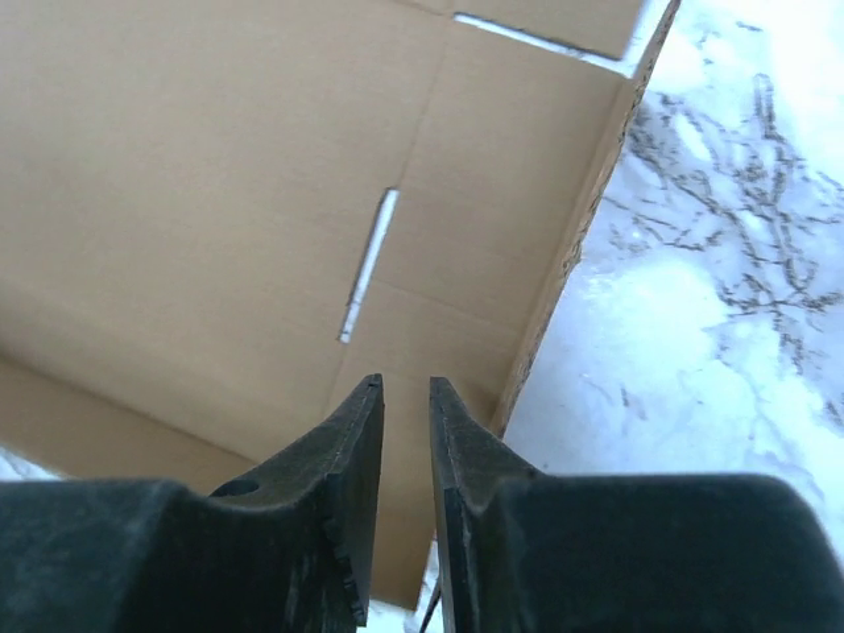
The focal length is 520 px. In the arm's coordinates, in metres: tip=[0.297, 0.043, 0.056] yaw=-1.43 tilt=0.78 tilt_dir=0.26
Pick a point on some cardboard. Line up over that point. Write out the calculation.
Cardboard: pixel (201, 161)
Going straight down, the gripper lands at: (424, 363)
Gap right in the image ~ -0.083 m
Gap up in the image ~ 0.076 m
Image right, in the arm's axes = (cos(yaw), sin(yaw)) = (cos(-1.43), sin(-1.43)) = (0.140, -0.990)
Image up, in the arm's axes = (-sin(yaw), cos(yaw)) = (0.990, 0.140)
Move = gap right * image right + gap up * image up = -0.083 * (0.140, -0.990) + 0.076 * (0.990, 0.140) = (0.064, 0.093) m
Target = tip + move = (0.297, 0.043) + (0.064, 0.093) = (0.361, 0.136) m
Distance to move = sqrt(0.064**2 + 0.093**2) = 0.113 m
Lined up before moving (within 0.02 m)? 0.113 >= 0.02, so no
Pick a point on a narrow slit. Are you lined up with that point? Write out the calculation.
Narrow slit: pixel (391, 197)
Going straight down, the gripper lands at: (424, 363)
Gap right in the image ~ -0.011 m
Gap up in the image ~ 0.060 m
Image right, in the arm's axes = (cos(yaw), sin(yaw)) = (cos(-1.43), sin(-1.43)) = (0.140, -0.990)
Image up, in the arm's axes = (-sin(yaw), cos(yaw)) = (0.990, 0.140)
Move = gap right * image right + gap up * image up = -0.011 * (0.140, -0.990) + 0.060 * (0.990, 0.140) = (0.058, 0.019) m
Target = tip + move = (0.297, 0.043) + (0.058, 0.019) = (0.355, 0.062) m
Distance to move = sqrt(0.058**2 + 0.019**2) = 0.061 m
Lined up (within 0.02 m)? 0.061 >= 0.02, so no
